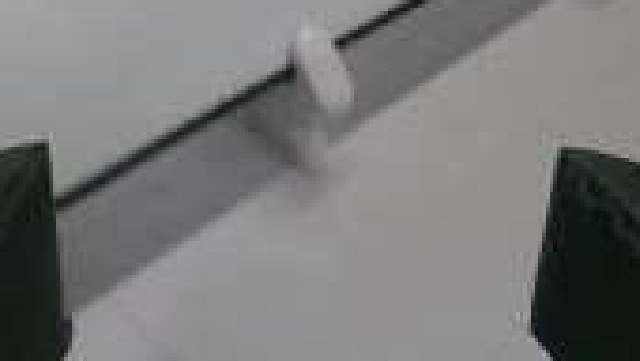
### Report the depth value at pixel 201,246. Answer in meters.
Approx. 0.203 m.

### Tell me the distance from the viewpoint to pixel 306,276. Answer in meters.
Approx. 0.206 m.

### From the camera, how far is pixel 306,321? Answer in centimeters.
Approx. 19.6 cm.

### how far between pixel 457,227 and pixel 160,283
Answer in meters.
Approx. 0.086 m.

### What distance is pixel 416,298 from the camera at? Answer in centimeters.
Approx. 21.0 cm.

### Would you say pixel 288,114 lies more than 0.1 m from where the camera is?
Yes.

